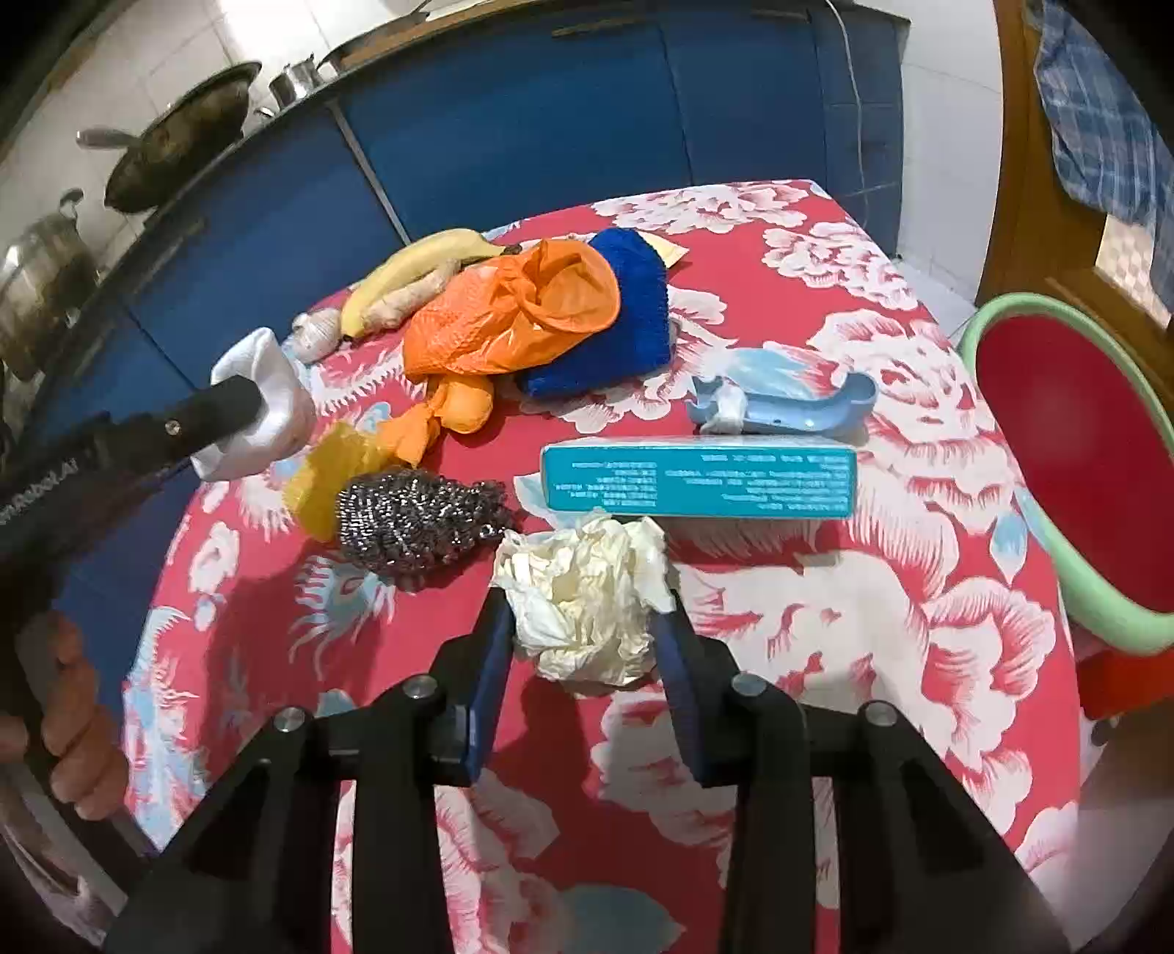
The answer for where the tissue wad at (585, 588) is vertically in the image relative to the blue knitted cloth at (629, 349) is down.
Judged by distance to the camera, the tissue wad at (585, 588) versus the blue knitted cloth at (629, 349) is closer.
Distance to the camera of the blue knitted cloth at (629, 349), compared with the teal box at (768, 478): farther.
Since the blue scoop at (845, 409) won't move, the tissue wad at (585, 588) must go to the right in the image to meet it.
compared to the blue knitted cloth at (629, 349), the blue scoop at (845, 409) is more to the right in this shot.
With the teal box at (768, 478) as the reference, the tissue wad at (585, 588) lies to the left in the picture.
